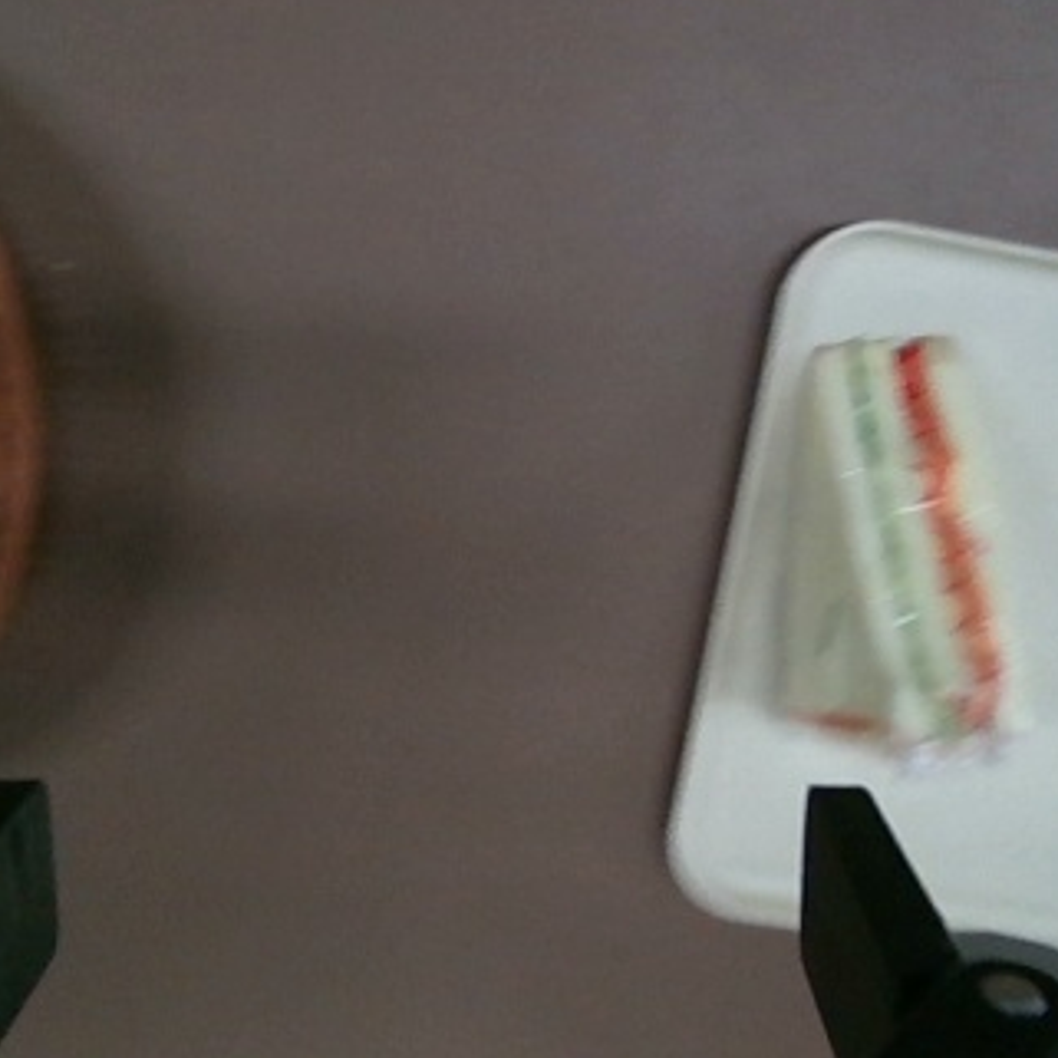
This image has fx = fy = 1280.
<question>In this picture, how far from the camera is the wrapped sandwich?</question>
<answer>16.4 inches.</answer>
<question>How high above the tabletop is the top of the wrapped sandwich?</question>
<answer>2.8 inches.</answer>
